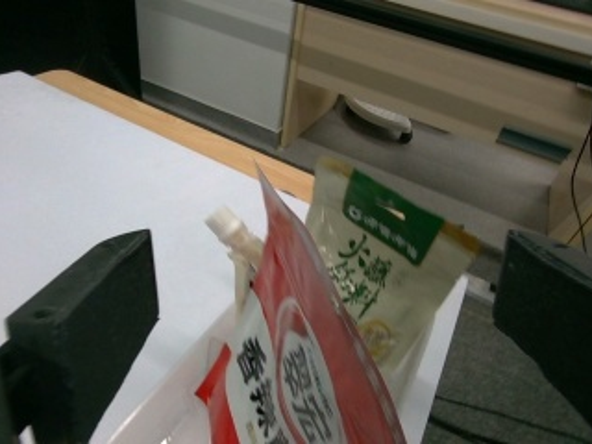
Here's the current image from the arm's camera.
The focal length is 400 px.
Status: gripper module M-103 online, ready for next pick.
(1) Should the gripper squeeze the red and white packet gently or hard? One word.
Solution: Gently
(2) Work out how much farther the spot at pixel (121, 26) lies from the camera than the point located at (235, 243) does. Measure in mm. Just the number.
Solution: 1251
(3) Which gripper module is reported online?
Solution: Module M-103
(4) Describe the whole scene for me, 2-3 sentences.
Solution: A red and white packet with Chinese text stands in a white container, in front of a pale green packet with a dark green label and near a whitish nozzle-like tip. The container is at the edge of a white-topped table with a wooden border, between two dark gripper fingers. Behind it are light wood office furniture and a grey floor.
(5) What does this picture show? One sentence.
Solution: A wrist camera view of two dark gripper fingers on either side of packaged goods in a white container on a white tabletop.
